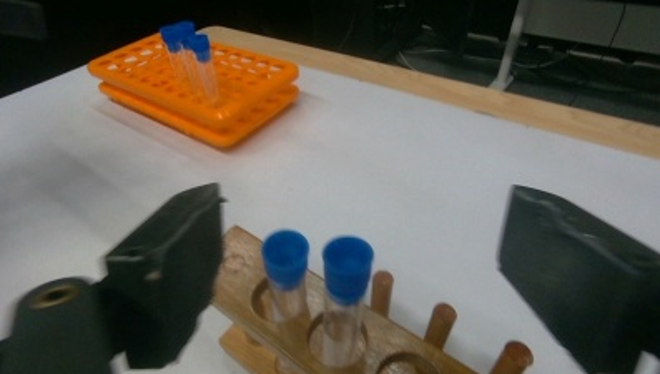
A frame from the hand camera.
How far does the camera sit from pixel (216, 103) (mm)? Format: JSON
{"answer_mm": 345}

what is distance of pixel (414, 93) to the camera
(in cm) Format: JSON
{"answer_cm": 47.0}

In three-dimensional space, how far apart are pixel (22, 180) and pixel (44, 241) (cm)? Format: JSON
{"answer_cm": 10.5}

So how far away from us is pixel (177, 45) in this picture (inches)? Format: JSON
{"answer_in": 12.7}

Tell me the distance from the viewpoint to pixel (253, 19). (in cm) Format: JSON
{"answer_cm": 163.3}

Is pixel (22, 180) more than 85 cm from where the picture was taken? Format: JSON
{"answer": false}

